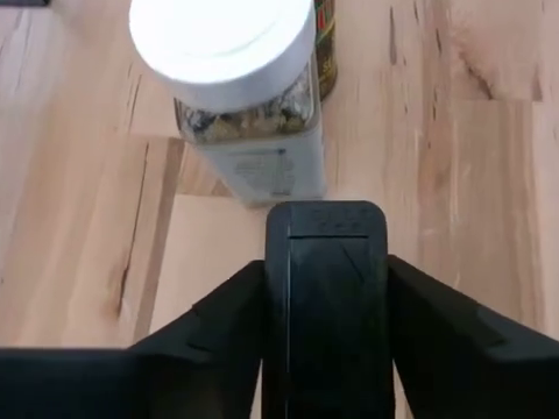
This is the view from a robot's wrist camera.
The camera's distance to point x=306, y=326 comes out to 0.088 m.
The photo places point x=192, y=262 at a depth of 0.188 m.
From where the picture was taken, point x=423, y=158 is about 0.185 m away.
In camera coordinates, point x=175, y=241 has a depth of 0.192 m.
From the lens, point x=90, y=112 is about 0.222 m away.
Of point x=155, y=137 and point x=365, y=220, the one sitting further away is point x=155, y=137.
